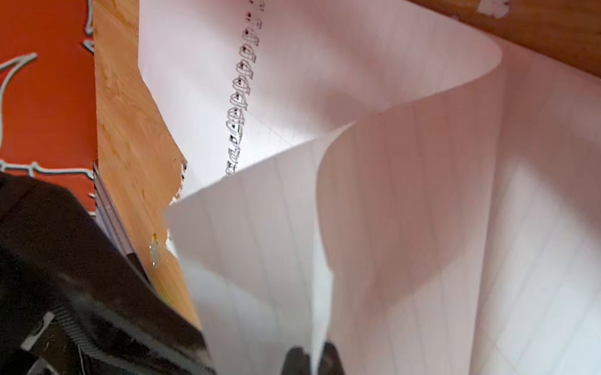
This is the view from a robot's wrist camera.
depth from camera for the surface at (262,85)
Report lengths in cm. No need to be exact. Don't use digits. Twenty-three centimetres
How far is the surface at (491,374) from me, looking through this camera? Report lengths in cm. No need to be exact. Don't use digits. Fourteen centimetres
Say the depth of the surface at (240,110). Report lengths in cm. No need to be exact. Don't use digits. Twenty-six centimetres
